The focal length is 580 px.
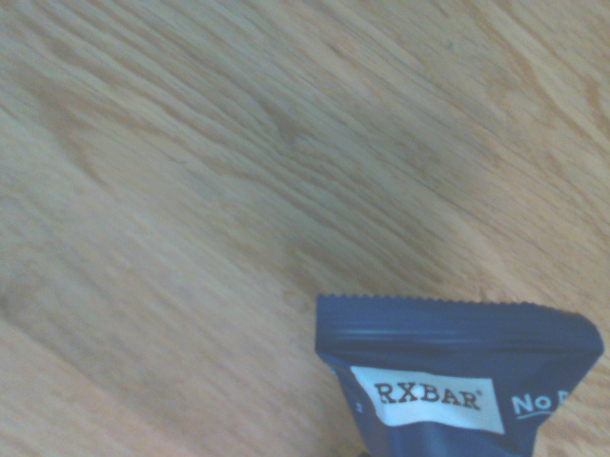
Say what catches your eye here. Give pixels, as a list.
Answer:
- protein bar [457,381]

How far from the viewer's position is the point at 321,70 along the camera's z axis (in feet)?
0.573

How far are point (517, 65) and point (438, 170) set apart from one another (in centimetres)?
4.0

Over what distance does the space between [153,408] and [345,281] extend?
72mm

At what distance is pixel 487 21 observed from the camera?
17.7 cm

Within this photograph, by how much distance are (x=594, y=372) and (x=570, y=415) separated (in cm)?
1.6

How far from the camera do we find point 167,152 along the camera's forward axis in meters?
0.174

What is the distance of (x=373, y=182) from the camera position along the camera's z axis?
180 millimetres

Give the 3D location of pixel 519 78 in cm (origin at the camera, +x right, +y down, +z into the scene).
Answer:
(6.5, -4.4, 17.9)

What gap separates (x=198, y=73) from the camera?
17.3 cm

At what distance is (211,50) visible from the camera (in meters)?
0.172

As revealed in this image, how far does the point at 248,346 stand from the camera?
0.183 m

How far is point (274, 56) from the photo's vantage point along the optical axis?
173 millimetres

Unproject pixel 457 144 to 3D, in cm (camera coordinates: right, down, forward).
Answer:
(4.7, -2.5, 18.0)

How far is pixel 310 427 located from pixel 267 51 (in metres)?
0.118
